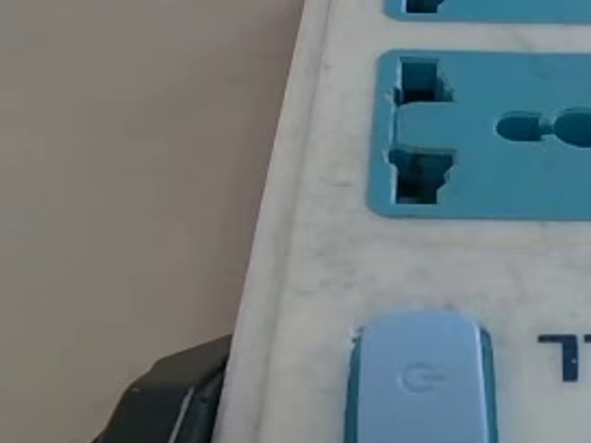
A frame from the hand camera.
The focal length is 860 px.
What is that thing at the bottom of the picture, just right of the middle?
It's a light blue power switch with a power symbol on it.
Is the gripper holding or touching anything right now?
Nothing that I can see.
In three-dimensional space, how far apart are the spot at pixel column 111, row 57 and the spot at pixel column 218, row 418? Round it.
Around 5 inches, point to point.
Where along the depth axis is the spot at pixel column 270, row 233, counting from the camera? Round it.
4 inches, roughly.
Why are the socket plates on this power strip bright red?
They aren't red; the socket plates are teal blue.
